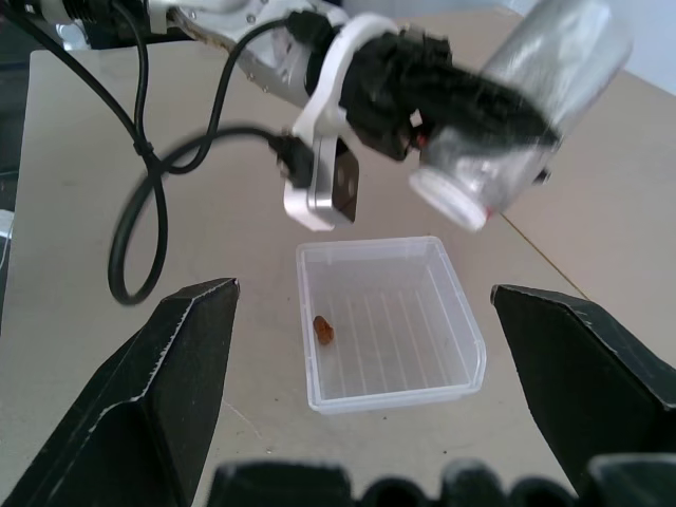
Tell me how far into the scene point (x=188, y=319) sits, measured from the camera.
About 0.073 meters from the camera.
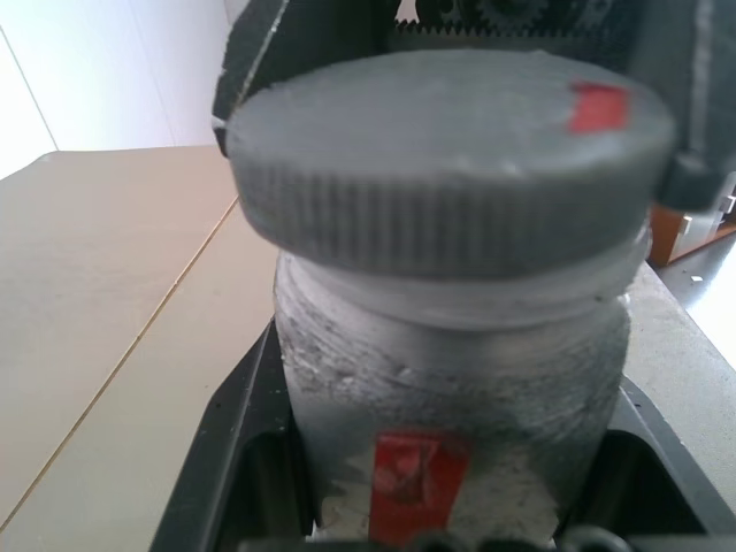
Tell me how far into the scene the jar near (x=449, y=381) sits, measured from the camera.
About 0.055 meters from the camera.
